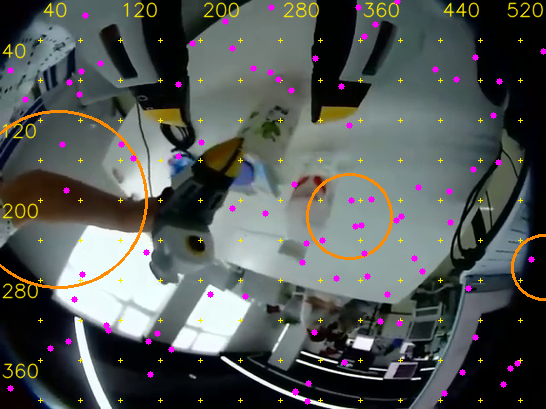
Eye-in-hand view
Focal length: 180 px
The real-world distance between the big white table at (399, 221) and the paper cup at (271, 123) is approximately 31.9 cm.
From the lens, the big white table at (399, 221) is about 28.2 cm away.
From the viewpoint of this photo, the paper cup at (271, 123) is 19.9 cm away.
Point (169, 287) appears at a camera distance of 251.6 cm.
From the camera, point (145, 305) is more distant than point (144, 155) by 153.2 cm.
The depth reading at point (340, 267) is 55.8 cm.
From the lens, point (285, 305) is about 245.0 cm away.
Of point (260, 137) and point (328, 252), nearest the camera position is point (260, 137).
